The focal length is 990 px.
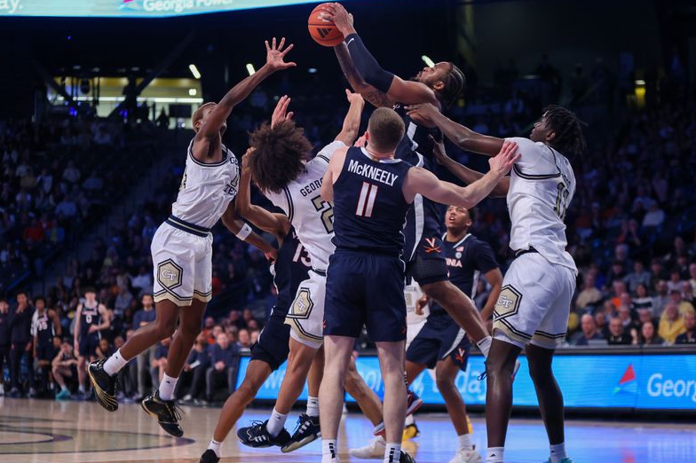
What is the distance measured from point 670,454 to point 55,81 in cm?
2554

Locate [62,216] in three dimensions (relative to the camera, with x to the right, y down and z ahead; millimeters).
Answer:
(-7183, -369, 25037)

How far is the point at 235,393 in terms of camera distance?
7241mm

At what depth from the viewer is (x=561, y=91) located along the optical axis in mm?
26412

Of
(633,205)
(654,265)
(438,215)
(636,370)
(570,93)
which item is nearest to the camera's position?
(438,215)

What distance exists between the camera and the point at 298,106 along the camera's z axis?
87.8 ft

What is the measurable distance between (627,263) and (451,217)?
8.47 meters

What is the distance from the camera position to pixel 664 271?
15957 mm

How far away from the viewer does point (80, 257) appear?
24.9m

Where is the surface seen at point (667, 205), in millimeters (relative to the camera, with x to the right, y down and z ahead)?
(5966, -490, 18588)

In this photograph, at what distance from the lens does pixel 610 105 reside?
2376cm

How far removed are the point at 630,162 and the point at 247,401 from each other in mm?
14677

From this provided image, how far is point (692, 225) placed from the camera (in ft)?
58.7

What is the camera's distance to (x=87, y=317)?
61.5 ft

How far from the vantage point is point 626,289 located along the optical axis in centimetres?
1623

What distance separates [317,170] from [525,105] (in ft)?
56.1

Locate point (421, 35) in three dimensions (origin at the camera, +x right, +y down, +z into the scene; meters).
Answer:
(2.03, -5.42, 27.54)

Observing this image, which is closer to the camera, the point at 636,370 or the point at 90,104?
the point at 636,370

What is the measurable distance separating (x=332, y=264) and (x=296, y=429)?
1716 millimetres

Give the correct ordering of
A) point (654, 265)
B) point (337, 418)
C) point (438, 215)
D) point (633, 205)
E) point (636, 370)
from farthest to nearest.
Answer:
1. point (633, 205)
2. point (654, 265)
3. point (636, 370)
4. point (438, 215)
5. point (337, 418)

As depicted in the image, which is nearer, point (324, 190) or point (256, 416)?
point (324, 190)

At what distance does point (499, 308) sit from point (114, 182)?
69.2 feet

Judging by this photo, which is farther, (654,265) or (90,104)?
(90,104)
